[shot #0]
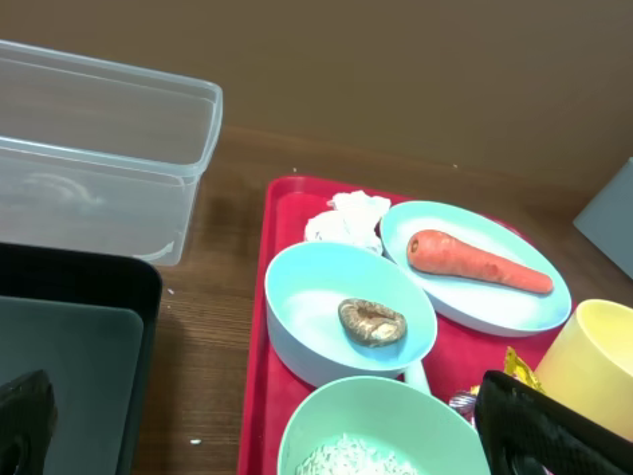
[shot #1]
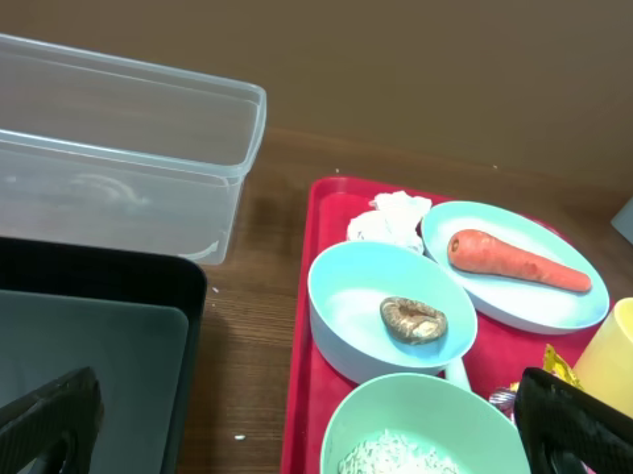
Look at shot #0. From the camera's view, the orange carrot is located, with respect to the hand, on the right.
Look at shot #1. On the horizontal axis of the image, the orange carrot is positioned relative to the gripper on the right.
